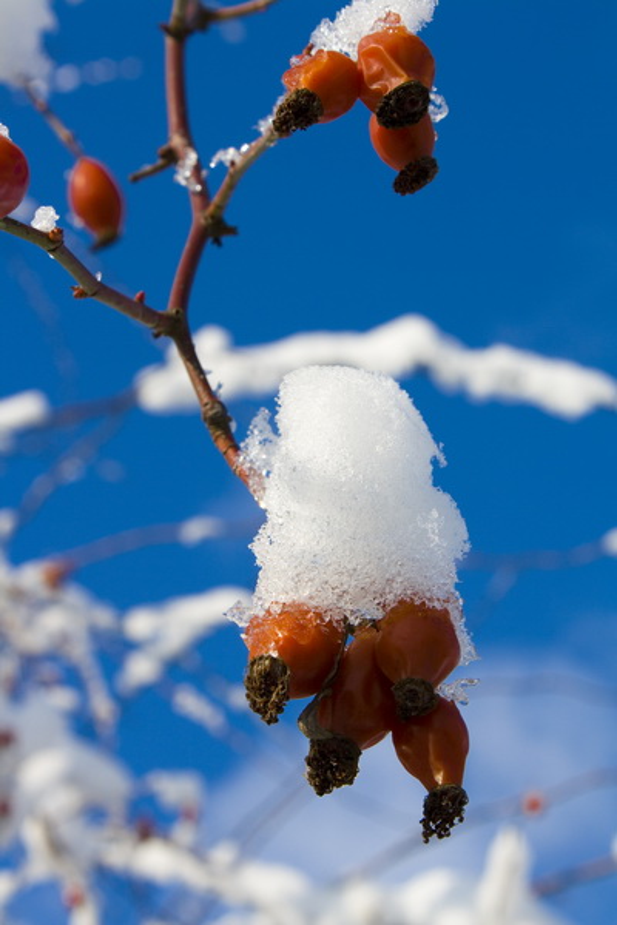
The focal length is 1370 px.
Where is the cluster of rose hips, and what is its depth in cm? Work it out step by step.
Position in the image: (367, 694)
Endpoints: (253, 617), (463, 765)
Size in the image = sqrt((463 - 253)**2 + (765 - 617)**2) = 257 px
Physical size ~ 3.8 cm
Depth = focal length * physical size / size in the image = 1370 * 3.8 / 257 = 20.3 cm
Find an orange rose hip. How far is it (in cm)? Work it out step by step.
Position in the image: (289, 655)
Endpoints: (255, 711), (316, 611)
Size in the image = sqrt((316 - 255)**2 + (711 - 611)**2) = 117 px
Physical size ~ 1.7 cm
Depth = focal length * physical size / size in the image = 1370 * 1.7 / 117 = 19.9 cm
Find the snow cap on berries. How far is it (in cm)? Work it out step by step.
Position in the image: (352, 500)
Endpoints: (315, 367), (380, 614)
Size in the image = sqrt((380 - 315)**2 + (614 - 367)**2) = 255 px
Physical size ~ 4.0 cm
Depth = focal length * physical size / size in the image = 1370 * 4.0 / 255 = 21.5 cm
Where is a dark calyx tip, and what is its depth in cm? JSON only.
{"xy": [267, 686], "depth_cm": 20.0}
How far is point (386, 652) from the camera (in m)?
0.20
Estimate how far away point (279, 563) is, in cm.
20.9
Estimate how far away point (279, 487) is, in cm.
21.4
